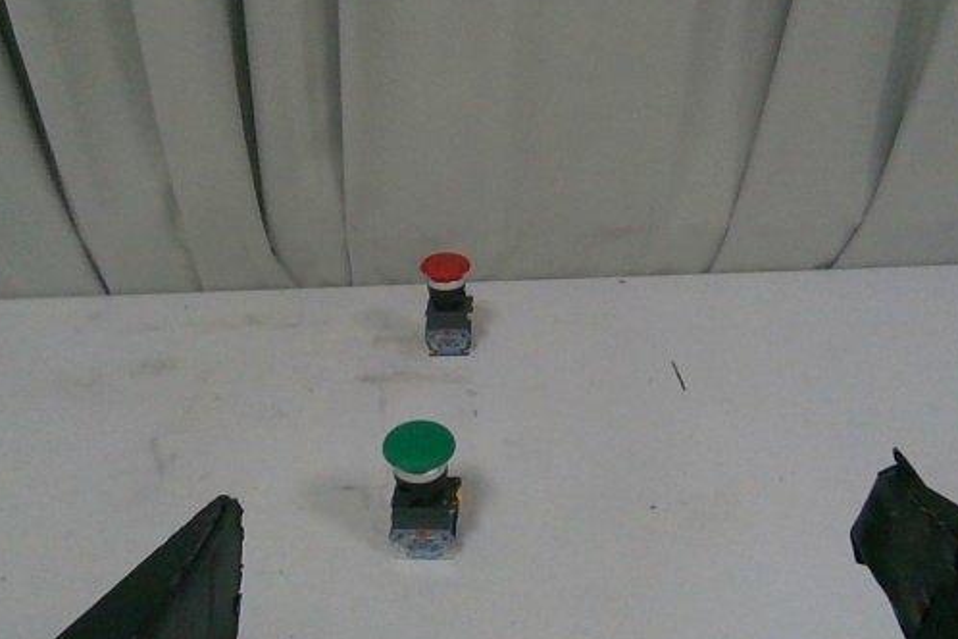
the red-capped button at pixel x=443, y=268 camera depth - 0.579 metres.
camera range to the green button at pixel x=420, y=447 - 0.400 metres.
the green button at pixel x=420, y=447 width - 0.037 metres.
